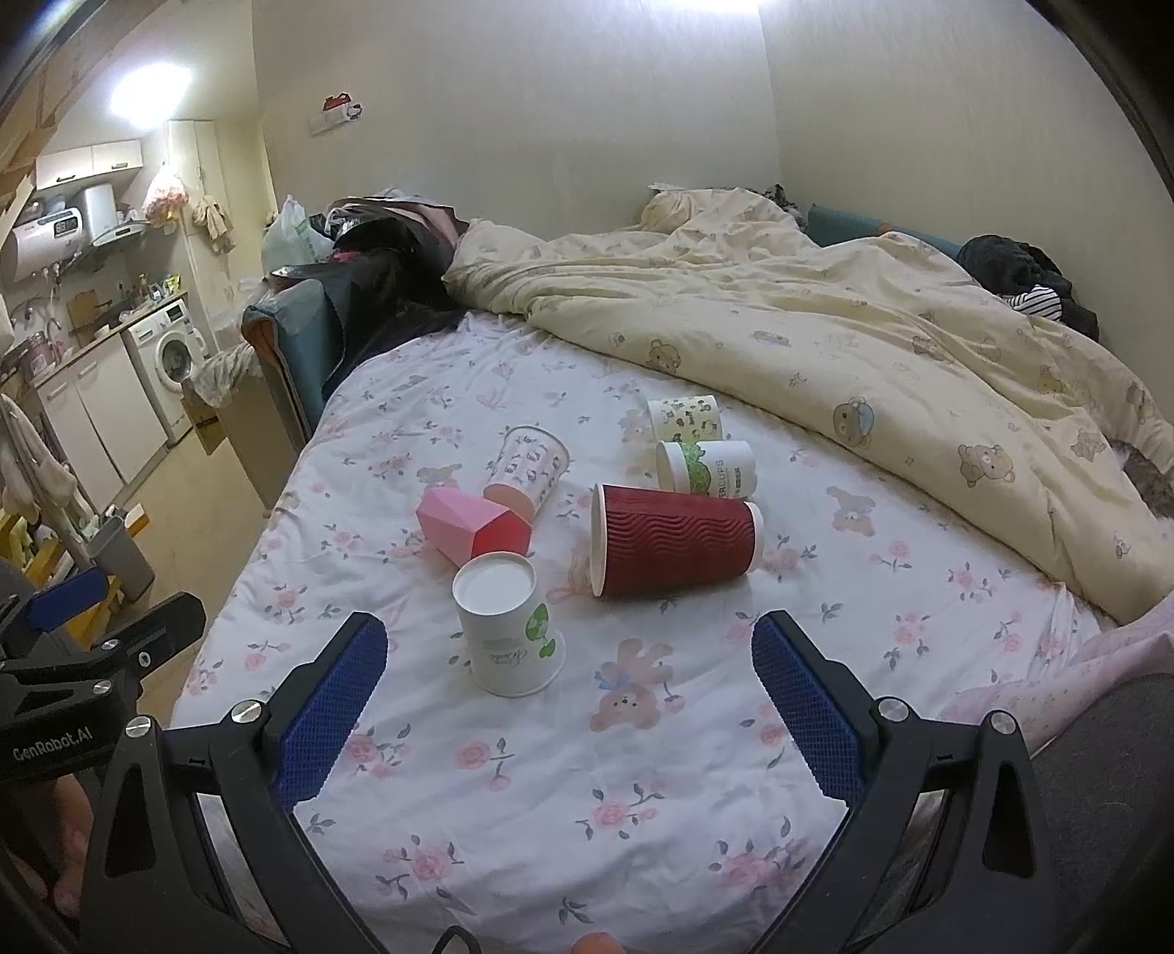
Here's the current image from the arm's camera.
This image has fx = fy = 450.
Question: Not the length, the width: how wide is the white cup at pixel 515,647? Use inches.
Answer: 2.1 in

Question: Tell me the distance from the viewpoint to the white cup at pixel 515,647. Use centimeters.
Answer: 26.0 cm

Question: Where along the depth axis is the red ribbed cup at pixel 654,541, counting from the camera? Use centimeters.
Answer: 30.8 cm

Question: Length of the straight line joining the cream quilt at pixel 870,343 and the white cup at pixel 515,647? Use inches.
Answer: 23.9 in

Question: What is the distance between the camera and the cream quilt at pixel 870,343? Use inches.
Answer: 20.2 in

